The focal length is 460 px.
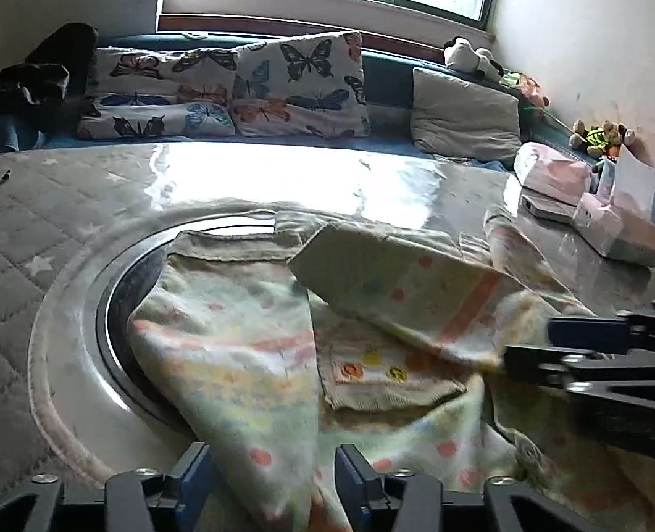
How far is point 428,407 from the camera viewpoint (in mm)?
244

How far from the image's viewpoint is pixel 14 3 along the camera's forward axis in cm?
144.9

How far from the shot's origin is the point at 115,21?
5.496ft

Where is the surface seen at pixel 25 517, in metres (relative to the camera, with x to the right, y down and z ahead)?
(-0.061, 0.049, 0.067)

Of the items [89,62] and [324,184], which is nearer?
[324,184]

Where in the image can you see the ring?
(67, 341)

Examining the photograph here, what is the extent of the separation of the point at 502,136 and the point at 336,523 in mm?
2220

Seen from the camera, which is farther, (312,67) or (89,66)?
(312,67)

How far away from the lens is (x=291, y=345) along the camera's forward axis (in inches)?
10.02

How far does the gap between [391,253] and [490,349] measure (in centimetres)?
9.4

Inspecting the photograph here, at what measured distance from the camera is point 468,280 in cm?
32.4

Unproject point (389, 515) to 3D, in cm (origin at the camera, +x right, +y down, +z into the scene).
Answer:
(1.5, 5.5, 9.1)

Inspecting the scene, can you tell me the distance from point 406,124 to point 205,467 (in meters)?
2.159

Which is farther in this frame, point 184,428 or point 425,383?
point 425,383

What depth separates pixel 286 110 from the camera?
5.920ft

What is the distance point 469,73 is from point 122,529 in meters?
2.501

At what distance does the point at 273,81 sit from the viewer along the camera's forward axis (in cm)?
179.6

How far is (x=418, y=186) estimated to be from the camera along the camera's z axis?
55.7cm
